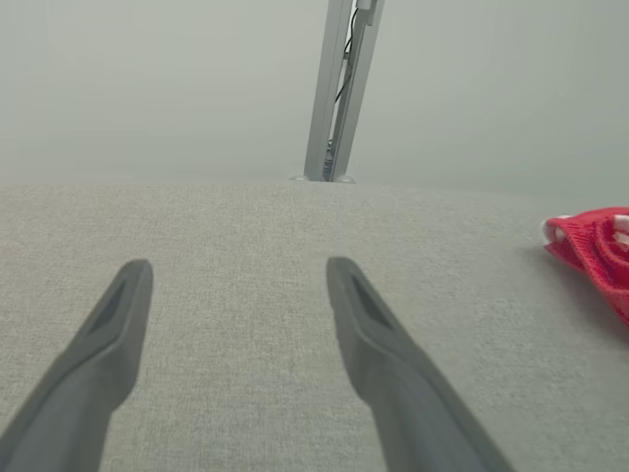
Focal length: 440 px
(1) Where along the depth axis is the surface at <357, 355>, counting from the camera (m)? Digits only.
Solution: 0.083
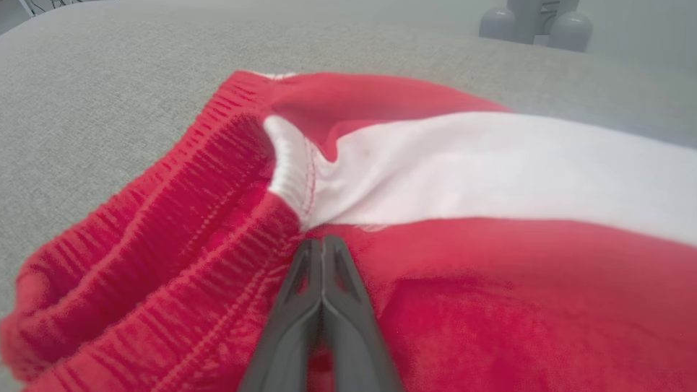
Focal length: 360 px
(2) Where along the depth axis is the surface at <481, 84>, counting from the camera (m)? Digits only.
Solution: 0.164
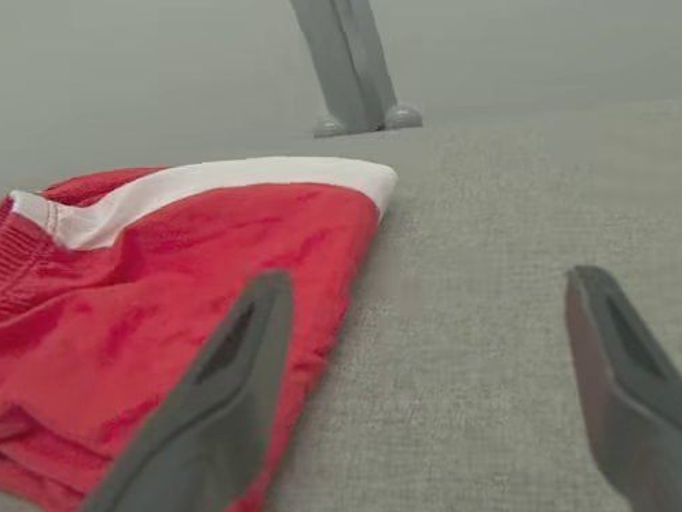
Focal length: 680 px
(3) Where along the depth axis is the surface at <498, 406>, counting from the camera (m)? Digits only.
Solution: 0.186
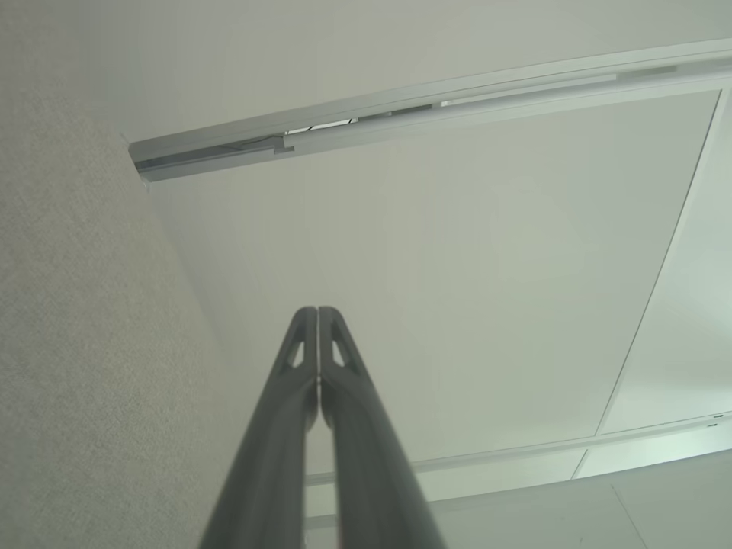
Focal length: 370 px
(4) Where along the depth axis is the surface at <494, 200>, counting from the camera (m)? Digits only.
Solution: 0.720
